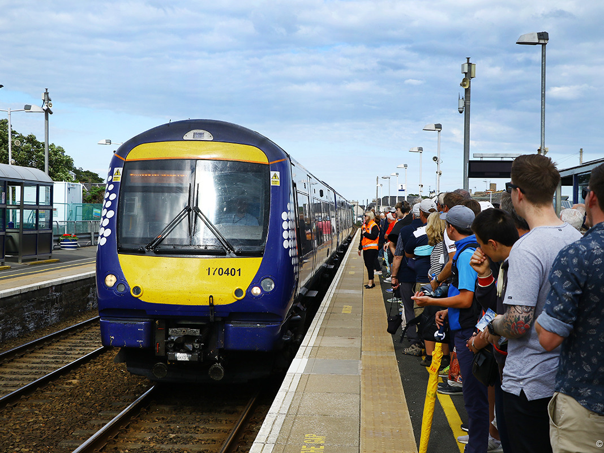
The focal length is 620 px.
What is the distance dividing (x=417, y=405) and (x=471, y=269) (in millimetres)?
2113

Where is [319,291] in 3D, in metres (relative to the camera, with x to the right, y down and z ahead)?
(0.48, 1.80, 16.95)

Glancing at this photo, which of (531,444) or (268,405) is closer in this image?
(531,444)

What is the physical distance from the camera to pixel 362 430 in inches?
192

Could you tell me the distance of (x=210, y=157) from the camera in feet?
22.7

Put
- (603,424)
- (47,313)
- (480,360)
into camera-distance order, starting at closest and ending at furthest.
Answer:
(603,424)
(480,360)
(47,313)

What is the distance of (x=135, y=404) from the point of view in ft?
22.4

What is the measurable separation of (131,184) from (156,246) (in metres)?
0.83

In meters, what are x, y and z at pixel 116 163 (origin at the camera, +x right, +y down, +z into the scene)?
(-2.11, -0.71, 6.99)

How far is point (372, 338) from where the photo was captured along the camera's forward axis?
8.77 meters

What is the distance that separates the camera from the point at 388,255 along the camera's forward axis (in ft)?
46.8

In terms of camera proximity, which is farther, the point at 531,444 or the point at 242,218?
the point at 242,218

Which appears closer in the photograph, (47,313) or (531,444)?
(531,444)

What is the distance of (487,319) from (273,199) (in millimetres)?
3828

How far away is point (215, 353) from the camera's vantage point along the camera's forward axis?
6.48 m

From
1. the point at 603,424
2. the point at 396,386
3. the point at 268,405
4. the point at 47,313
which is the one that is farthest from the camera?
the point at 47,313

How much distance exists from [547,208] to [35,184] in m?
18.6

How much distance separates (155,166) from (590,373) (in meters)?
5.45

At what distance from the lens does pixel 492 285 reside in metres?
3.77

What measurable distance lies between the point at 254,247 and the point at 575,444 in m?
4.56

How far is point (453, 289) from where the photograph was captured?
437cm

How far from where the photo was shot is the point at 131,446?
5780 mm

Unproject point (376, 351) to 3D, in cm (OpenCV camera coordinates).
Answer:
(96, 160, 792)
